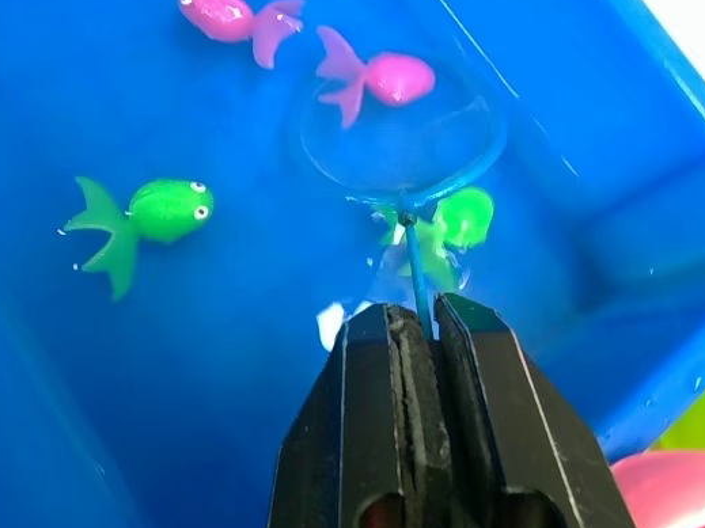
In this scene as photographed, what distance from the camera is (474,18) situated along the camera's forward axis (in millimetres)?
188

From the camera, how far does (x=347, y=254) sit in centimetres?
18.0

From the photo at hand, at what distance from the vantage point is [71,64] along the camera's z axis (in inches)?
7.23

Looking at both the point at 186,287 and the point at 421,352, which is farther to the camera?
the point at 186,287

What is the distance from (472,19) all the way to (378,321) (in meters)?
0.150

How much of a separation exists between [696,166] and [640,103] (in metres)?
0.024

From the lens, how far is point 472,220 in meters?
0.175

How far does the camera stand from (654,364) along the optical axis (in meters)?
0.129

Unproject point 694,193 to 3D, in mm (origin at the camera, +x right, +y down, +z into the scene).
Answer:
(102, -21, 154)

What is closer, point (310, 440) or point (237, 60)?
point (310, 440)

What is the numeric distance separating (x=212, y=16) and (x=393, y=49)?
2.57 inches

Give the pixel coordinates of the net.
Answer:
(401,149)

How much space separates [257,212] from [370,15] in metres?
0.089

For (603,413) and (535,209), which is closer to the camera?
(603,413)

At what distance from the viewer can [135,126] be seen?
0.597ft

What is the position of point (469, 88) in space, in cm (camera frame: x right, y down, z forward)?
(4.3, -6.4, 19.3)

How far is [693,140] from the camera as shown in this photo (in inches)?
5.80

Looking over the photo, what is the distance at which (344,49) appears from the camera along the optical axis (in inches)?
7.69
